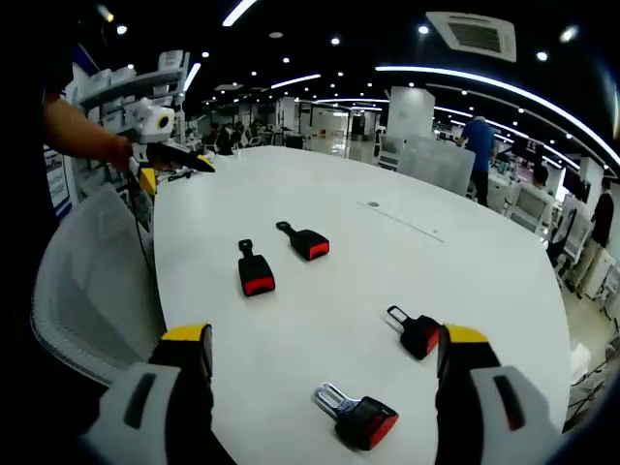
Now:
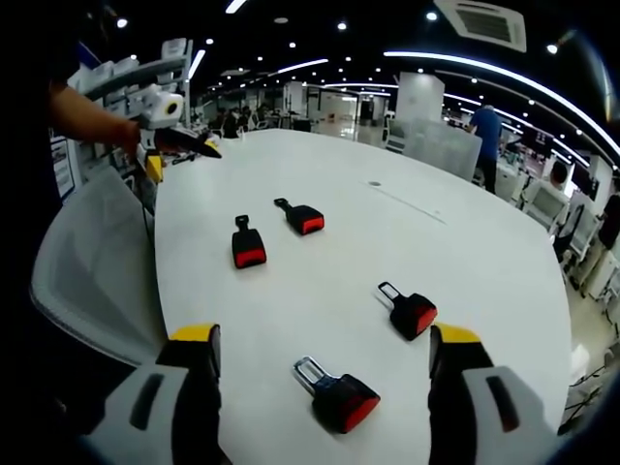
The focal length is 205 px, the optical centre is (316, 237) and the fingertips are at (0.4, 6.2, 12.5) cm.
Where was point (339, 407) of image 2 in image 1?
[362, 427]
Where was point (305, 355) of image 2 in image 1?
[324, 381]
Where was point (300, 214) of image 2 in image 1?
[305, 239]
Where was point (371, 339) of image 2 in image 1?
[383, 361]
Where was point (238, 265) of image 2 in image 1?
[247, 293]
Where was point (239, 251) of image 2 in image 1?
[248, 279]
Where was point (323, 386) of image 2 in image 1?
[344, 409]
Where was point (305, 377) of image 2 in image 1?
[326, 402]
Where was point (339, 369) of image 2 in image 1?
[355, 391]
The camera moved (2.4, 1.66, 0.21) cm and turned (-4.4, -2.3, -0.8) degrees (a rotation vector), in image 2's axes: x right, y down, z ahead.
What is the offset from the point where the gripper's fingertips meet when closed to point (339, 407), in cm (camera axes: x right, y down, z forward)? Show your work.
Same point in image 1: (362, 427)
Lens distortion: too large to triangulate
Depth by eye ~ 12.5 cm
Right of the camera ~ 1.8 cm
Down from the camera ~ 14.1 cm
From the fingertips = (right, down, depth) - fingertips = (1.8, 14.1, 12.5) - (0.4, 6.2, 12.5) = (1.4, 7.9, 0.0) cm
Between the fingers? no
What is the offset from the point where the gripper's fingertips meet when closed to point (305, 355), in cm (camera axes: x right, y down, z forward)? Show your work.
Same point in image 1: (324, 381)
Lens distortion: too large to triangulate
Depth by eye ~ 19.3 cm
Right of the camera ~ -1.2 cm
Down from the camera ~ 12.6 cm
From the fingertips = (right, down, depth) - fingertips = (-1.2, 12.6, 19.3) - (0.4, 6.2, 12.5) = (-1.6, 6.4, 6.8) cm
Between the fingers? no
